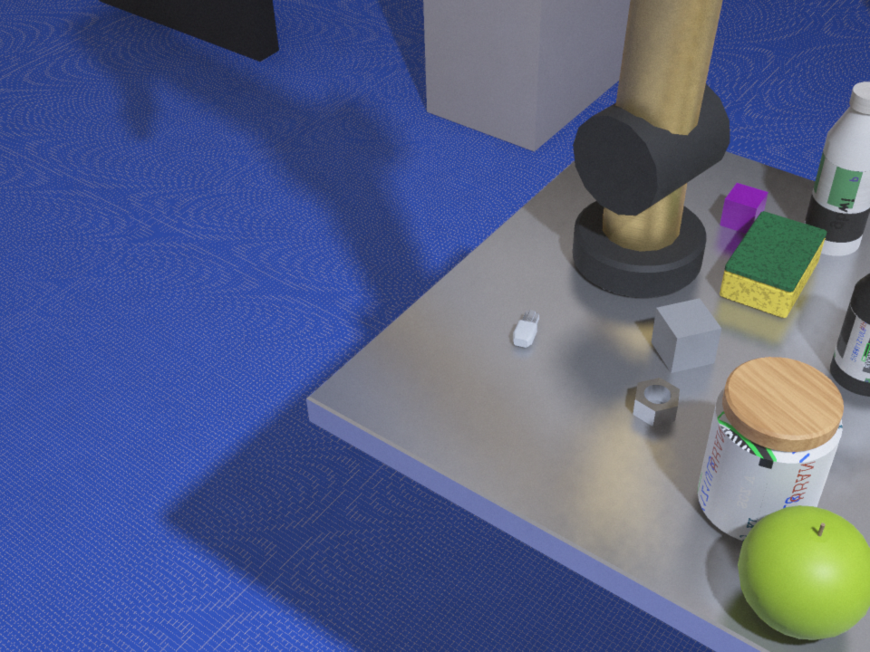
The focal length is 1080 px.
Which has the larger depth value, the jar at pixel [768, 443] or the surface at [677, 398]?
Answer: The surface at [677, 398].
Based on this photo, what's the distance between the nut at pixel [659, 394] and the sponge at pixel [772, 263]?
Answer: Roughly 16.7 cm.
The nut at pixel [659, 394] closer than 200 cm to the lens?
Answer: Yes.
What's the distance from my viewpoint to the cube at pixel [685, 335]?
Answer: Roughly 83.8 cm.
